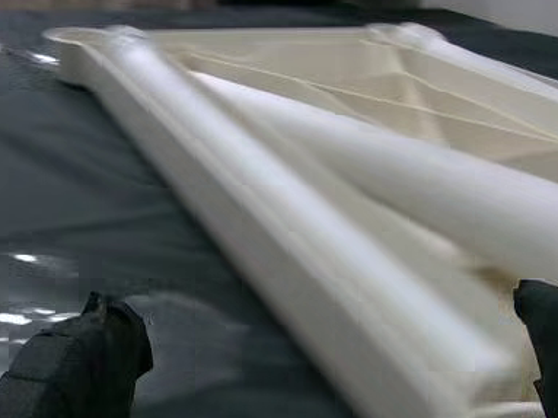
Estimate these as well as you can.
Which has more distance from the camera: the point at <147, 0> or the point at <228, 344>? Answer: The point at <147, 0>
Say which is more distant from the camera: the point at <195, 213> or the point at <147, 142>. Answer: The point at <147, 142>
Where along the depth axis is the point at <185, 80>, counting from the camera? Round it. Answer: 43 cm
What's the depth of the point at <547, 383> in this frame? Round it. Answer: 9 cm
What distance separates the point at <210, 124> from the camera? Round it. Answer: 36 cm
